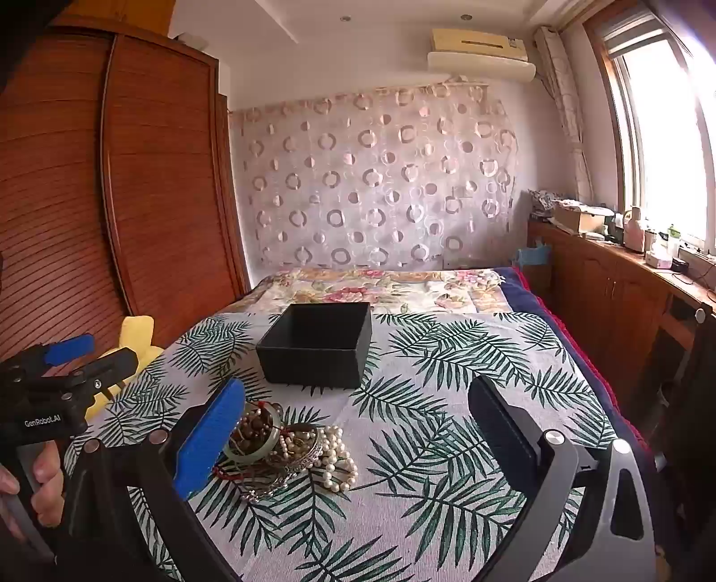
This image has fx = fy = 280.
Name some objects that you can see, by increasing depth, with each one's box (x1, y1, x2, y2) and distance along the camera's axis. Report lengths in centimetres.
- silver chain: [238, 426, 322, 503]; 20.1 cm
- pearl necklace: [313, 425, 359, 492]; 21.6 cm
- black box: [256, 303, 372, 388]; 41.8 cm
- cardboard box: [553, 205, 605, 233]; 122.3 cm
- floral blanket: [223, 268, 512, 314]; 122.6 cm
- circle patterned curtain: [239, 83, 517, 270]; 192.5 cm

